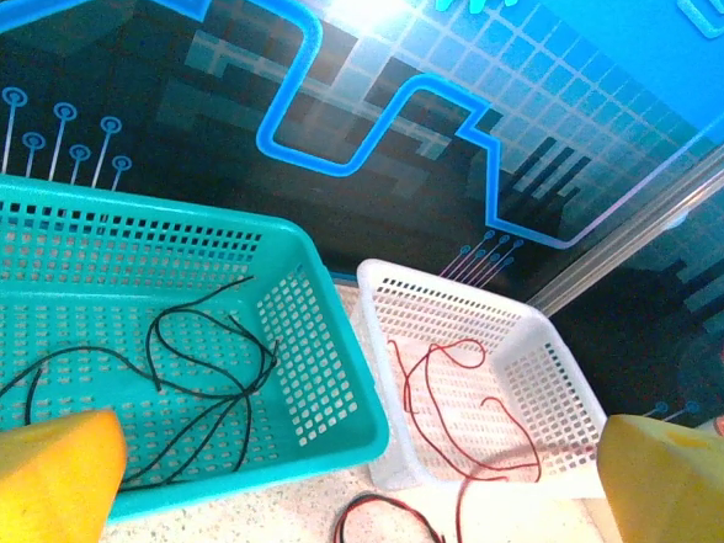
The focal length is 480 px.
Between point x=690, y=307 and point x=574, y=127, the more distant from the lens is point x=690, y=307.
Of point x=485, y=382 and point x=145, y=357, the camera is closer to point x=145, y=357.
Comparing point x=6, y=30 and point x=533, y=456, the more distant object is point x=533, y=456.
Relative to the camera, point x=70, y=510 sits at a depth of 7.8 cm.
